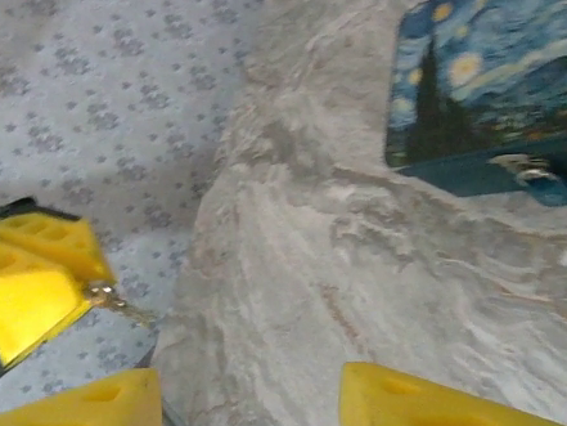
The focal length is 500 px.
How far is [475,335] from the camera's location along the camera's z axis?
35.3cm

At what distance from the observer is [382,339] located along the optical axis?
414 millimetres

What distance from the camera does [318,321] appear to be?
1.564 ft

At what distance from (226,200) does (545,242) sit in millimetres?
425

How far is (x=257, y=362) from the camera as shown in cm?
53.0

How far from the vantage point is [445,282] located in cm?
38.2

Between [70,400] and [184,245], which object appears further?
[184,245]

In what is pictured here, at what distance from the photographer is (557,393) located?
0.305 m

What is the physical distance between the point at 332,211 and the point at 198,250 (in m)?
0.266

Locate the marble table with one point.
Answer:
[372,276]

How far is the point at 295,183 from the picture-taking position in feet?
1.856

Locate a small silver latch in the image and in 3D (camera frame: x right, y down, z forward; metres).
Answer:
(530, 169), at (0.144, -0.026, 0.304)

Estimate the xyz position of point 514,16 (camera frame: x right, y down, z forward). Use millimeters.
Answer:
(137, -117, 303)

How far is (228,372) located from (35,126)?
414 millimetres

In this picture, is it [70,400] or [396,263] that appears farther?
[396,263]

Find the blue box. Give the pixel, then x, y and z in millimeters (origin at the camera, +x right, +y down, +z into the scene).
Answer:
[513, 57], at (133, -90, 297)

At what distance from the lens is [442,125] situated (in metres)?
0.326

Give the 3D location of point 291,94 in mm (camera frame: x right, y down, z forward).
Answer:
(9, -147, 621)

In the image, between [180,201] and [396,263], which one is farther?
[180,201]

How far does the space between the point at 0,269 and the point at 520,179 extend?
288mm
